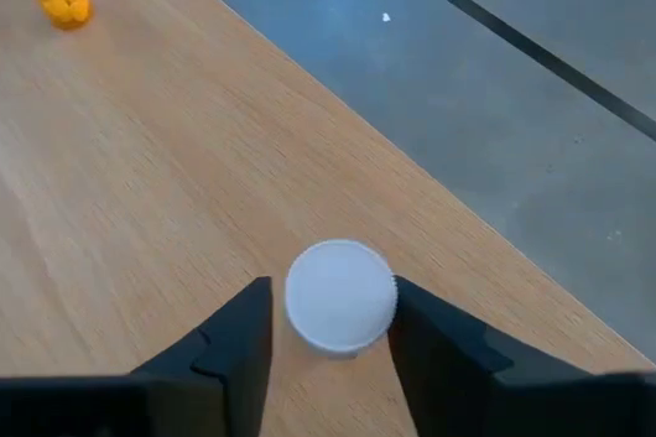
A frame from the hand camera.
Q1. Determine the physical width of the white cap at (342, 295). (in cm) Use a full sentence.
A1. From the image, the width of the white cap at (342, 295) is estimated at 2.6 cm.

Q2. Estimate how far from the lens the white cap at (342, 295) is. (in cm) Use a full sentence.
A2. As far as I can tell, the white cap at (342, 295) is 9.2 cm from the camera.

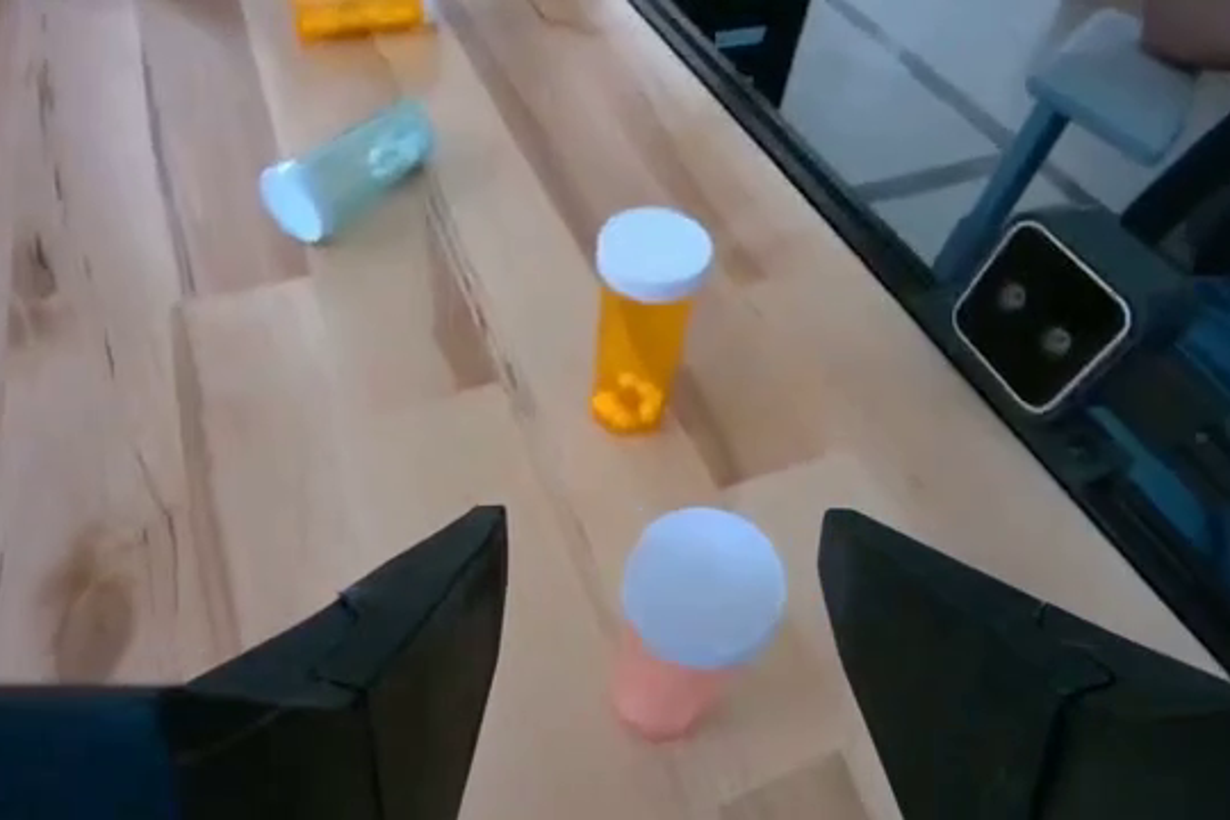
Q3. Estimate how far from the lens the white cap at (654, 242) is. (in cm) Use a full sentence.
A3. As far as I can tell, the white cap at (654, 242) is 17.2 cm from the camera.

